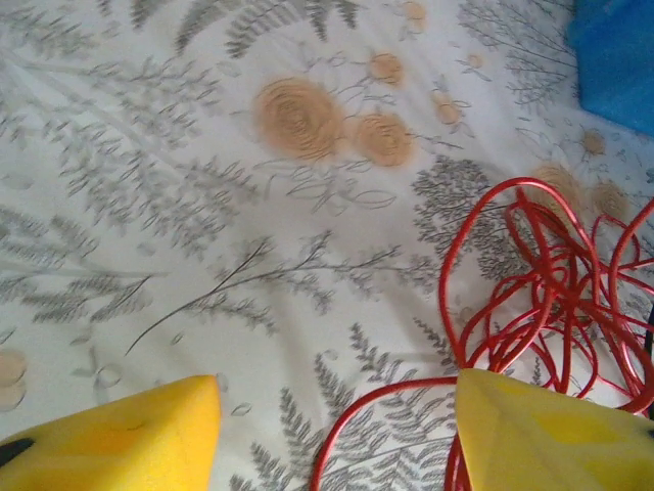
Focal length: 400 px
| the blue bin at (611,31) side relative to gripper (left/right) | Right |
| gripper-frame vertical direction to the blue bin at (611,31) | Up |
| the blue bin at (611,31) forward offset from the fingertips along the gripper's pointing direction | 18.6 cm |
